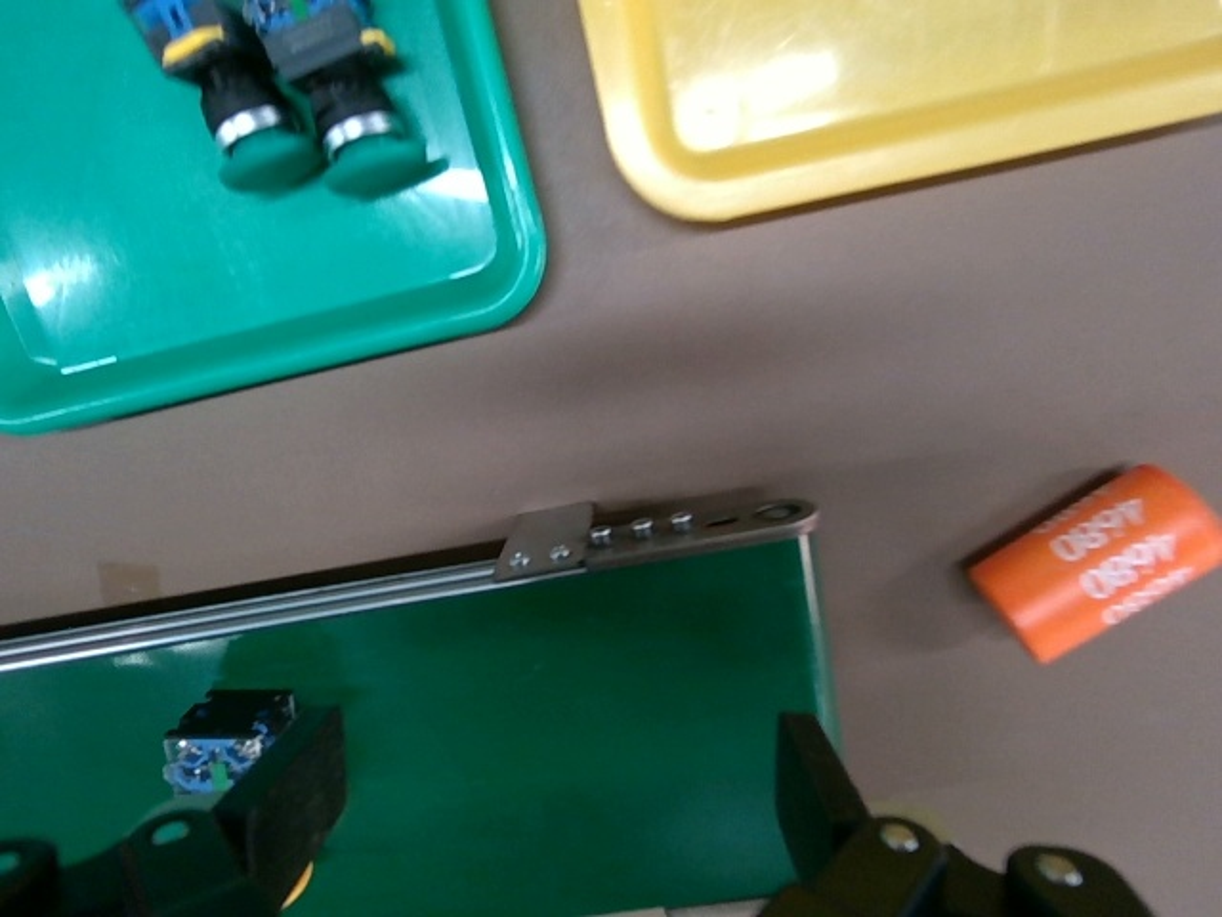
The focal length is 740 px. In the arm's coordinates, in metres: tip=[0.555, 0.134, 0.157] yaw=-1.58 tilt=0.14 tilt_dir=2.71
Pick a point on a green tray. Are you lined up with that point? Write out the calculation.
Green tray: pixel (159, 287)
Going straight down, the gripper lands at: (598, 567)
Offset right in the image ~ -0.187 m
Offset up in the image ~ 0.095 m
Image right, in the arm's axes = (cos(yaw), sin(yaw)) = (cos(-1.58), sin(-1.58)) = (-0.009, -1.000)
Image up, in the arm's axes = (-sin(yaw), cos(yaw)) = (1.000, -0.009)
Move = offset right * image right + offset up * image up = -0.187 * (-0.009, -1.000) + 0.095 * (1.000, -0.009) = (0.097, 0.186) m
New position = tip + move = (0.555, 0.134) + (0.097, 0.186) = (0.652, 0.320) m
Length of the move = sqrt(0.097**2 + 0.186**2) = 0.210 m
Lined up (within 0.02 m)? 0.210 >= 0.02, so no
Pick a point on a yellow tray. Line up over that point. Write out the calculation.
Yellow tray: pixel (745, 106)
Going straight down, the gripper lands at: (598, 567)
Offset right in the image ~ 0.053 m
Offset up in the image ~ 0.159 m
Image right, in the arm's axes = (cos(yaw), sin(yaw)) = (cos(-1.58), sin(-1.58)) = (-0.009, -1.000)
Image up, in the arm's axes = (-sin(yaw), cos(yaw)) = (1.000, -0.009)
Move = offset right * image right + offset up * image up = 0.053 * (-0.009, -1.000) + 0.159 * (1.000, -0.009) = (0.159, -0.054) m
New position = tip + move = (0.555, 0.134) + (0.159, -0.054) = (0.714, 0.080) m
Length of the move = sqrt(0.159**2 + (-0.054)**2) = 0.168 m
Lined up to begin with (within 0.02 m)? 0.168 >= 0.02, so no
